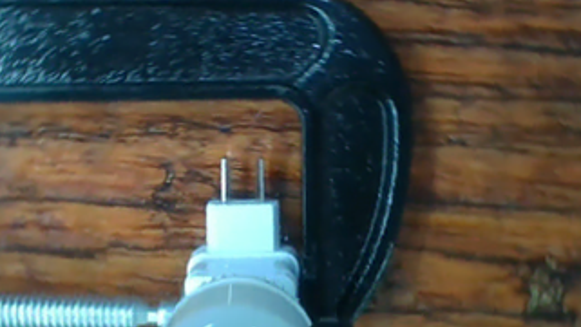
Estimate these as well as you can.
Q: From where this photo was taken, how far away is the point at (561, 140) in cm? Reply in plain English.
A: Approximately 32 centimetres.
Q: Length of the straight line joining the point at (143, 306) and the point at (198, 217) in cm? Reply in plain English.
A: It's about 4 centimetres.
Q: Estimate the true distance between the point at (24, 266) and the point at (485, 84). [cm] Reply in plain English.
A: Just about 20 centimetres.
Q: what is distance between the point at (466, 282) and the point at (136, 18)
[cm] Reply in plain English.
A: Close to 16 centimetres.
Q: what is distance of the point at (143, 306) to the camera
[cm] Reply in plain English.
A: About 32 centimetres.
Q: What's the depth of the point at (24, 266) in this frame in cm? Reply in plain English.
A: Its depth is about 33 centimetres.
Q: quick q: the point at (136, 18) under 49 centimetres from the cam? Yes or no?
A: yes
